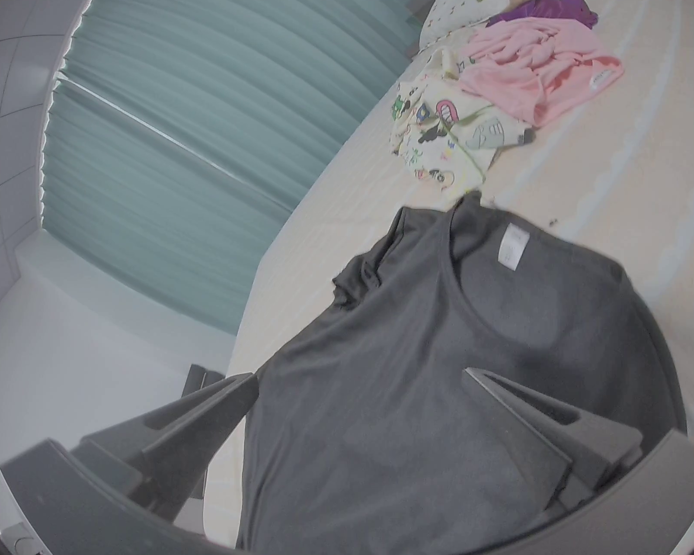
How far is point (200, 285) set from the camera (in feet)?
6.323

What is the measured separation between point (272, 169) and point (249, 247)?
0.676m

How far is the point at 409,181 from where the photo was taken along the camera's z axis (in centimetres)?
34.3

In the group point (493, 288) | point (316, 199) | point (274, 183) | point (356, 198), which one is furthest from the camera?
point (274, 183)

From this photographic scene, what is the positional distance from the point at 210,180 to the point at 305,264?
136.1cm

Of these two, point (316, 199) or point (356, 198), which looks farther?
point (316, 199)

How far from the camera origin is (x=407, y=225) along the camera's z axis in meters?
0.275

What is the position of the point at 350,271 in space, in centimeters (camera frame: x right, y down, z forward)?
(0.5, -0.8, 31.6)

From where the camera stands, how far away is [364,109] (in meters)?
1.247

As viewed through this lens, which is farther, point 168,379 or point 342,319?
point 168,379

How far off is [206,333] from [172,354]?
1.386 ft

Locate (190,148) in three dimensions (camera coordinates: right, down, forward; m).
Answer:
(-1.086, -0.871, 1.211)

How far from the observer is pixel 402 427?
16.9 cm

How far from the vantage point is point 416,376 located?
184 millimetres

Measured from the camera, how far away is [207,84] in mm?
979

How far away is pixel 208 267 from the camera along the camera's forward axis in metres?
1.828

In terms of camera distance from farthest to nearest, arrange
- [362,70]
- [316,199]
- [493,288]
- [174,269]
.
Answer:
[174,269]
[362,70]
[316,199]
[493,288]

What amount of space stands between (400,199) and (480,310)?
0.237 meters

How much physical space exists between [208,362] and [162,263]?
1065 mm

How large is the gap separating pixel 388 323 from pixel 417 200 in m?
0.182

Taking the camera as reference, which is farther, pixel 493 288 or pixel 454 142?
pixel 454 142

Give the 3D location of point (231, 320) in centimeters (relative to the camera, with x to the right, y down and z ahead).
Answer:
(-125.1, 48.0, 227.2)

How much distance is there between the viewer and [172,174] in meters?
1.291
